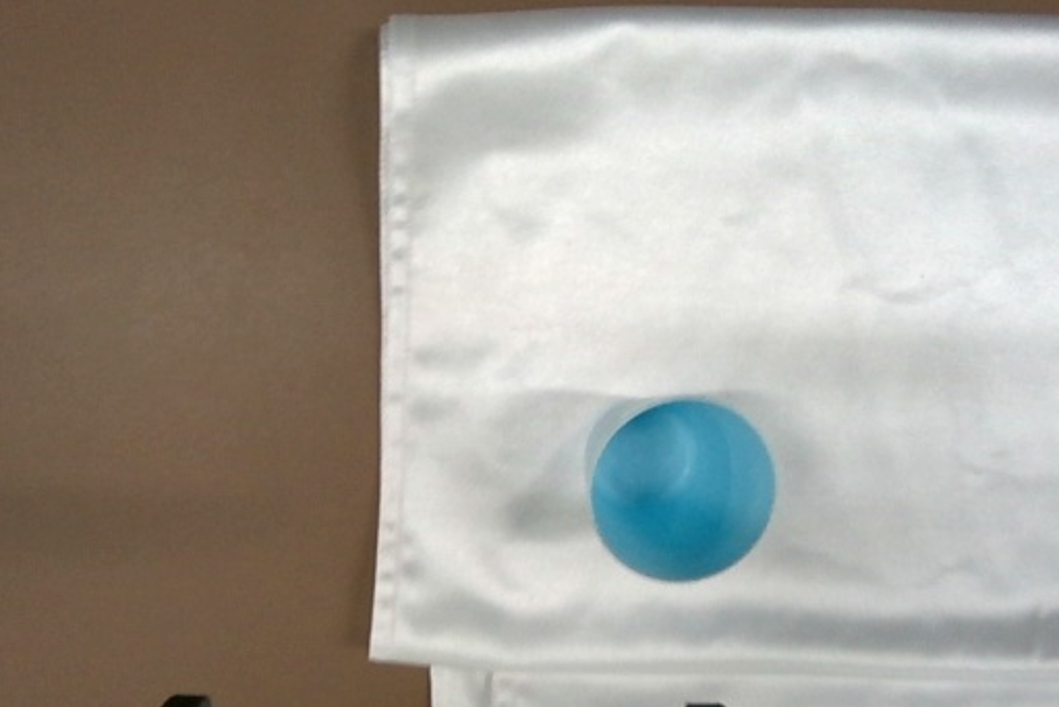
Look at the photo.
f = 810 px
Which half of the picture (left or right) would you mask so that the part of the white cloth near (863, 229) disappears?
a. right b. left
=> a
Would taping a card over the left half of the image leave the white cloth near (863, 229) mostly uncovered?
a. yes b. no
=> a
